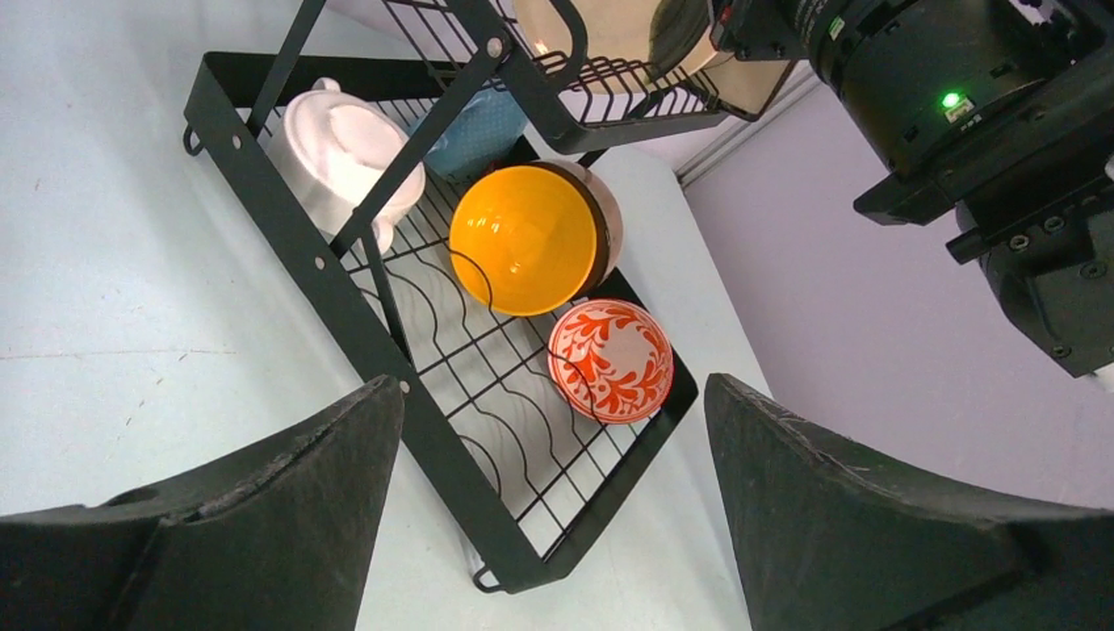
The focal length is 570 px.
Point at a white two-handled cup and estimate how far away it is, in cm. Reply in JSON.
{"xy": [342, 145], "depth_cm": 38.6}
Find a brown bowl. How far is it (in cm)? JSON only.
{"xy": [608, 217], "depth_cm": 46.9}
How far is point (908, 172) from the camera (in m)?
0.198
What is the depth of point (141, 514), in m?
0.060
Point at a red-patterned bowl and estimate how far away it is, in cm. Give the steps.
Position in the image: (611, 360)
Edge pixels: (547, 361), (673, 361)
Apparent size = 673 - 547 = 126 px
Physical size ≈ 11.1 cm
Distance = focal length * physical size / apparent size = 570 * 11.1 / 126 = 50.2 cm
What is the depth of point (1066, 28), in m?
0.178
